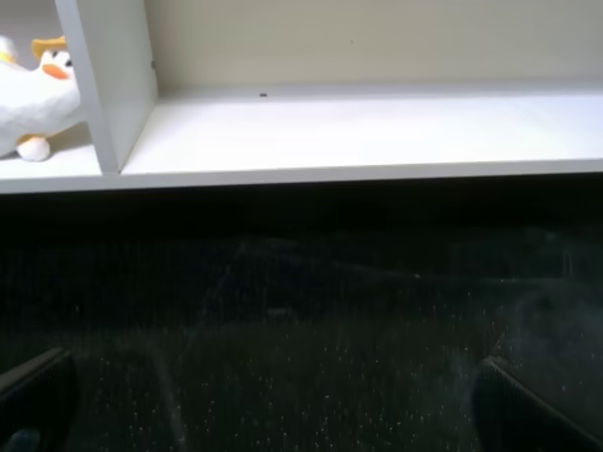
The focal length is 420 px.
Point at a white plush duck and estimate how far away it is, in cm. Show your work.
Position in the image: (0, 106)
Endpoints: (3, 37), (3, 155)
Apparent span = 155 - 37 = 118 px
Actual span: about 8.6 cm
Depth = focal length * actual span / apparent span = 420 * 8.6 / 118 = 30.6 cm
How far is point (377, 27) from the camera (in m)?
0.420
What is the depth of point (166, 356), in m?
0.280
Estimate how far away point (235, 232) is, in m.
0.391
